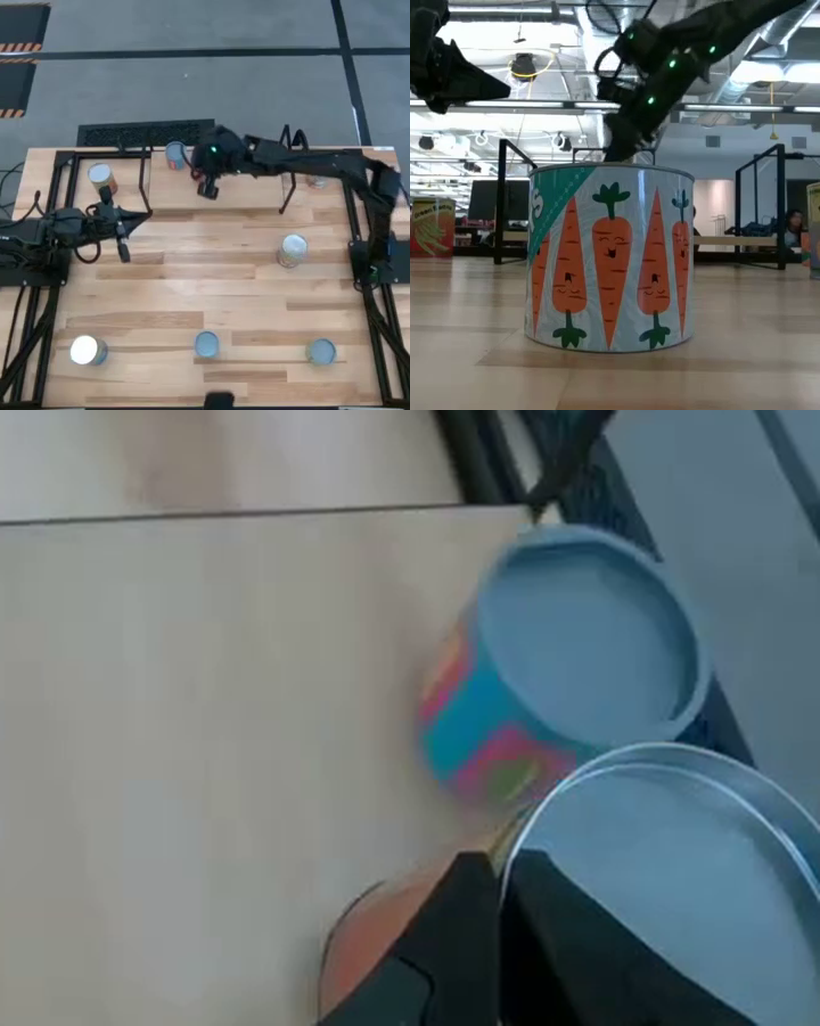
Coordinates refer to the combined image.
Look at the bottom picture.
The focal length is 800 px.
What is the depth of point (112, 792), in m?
0.192
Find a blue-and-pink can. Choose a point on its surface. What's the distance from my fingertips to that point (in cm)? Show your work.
Where the fingertips would meet: pixel (485, 891), depth ~ 10.9 cm
Blue-and-pink can: pixel (570, 665), depth ~ 18.7 cm
Ahead = object depth - fingertip depth = 18.7 - 10.9 = 7.8 cm
Right of the fingertips ~ 2.7 cm
Down from the fingertips ~ -4.0 cm
Distance = sqrt(ahead**2 + right**2 + down**2) = sqrt(7.8**2 + 2.7**2 + (-4.0)**2) = 9.2 cm
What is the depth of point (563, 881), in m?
0.093
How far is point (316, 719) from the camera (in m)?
0.214
